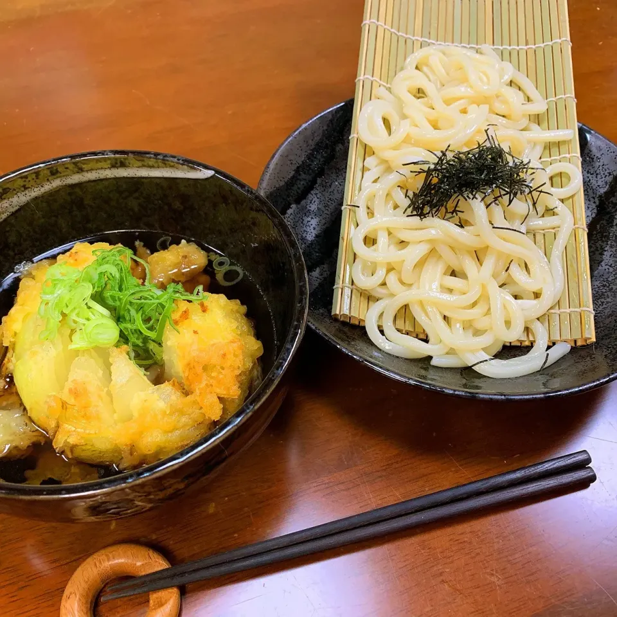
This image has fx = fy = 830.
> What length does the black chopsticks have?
8.4 inches
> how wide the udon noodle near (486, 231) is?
4.3 inches
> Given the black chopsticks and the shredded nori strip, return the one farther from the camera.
the shredded nori strip
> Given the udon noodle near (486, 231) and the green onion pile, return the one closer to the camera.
the green onion pile
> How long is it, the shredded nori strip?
2.6 inches
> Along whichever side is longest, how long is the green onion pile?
2.6 inches
